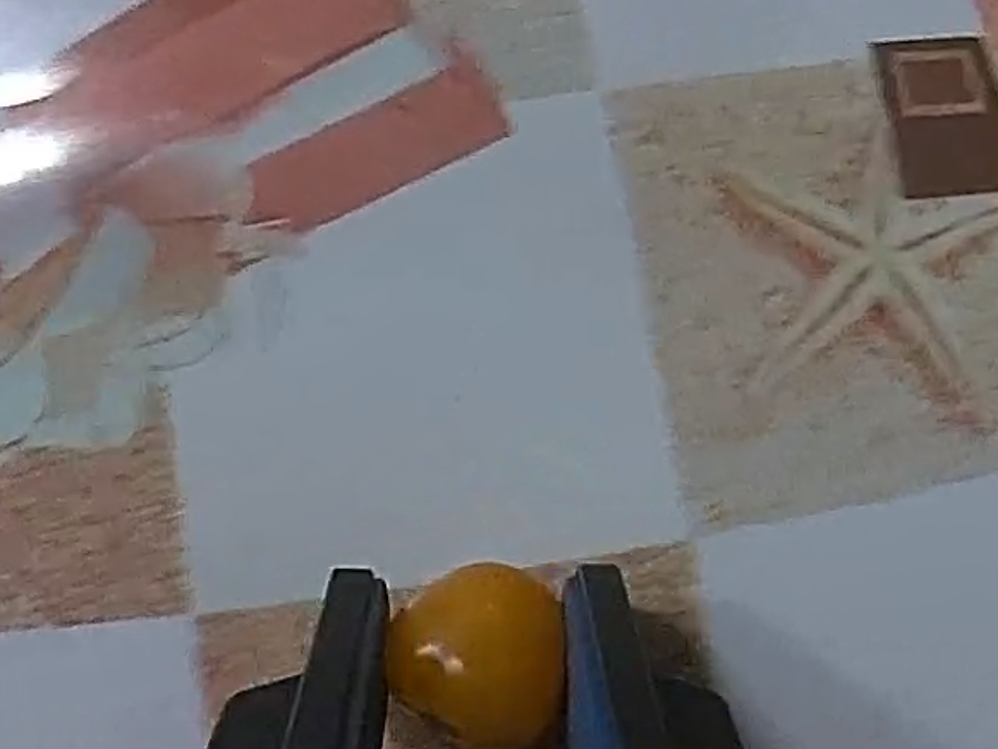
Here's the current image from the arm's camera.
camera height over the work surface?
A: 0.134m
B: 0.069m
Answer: A
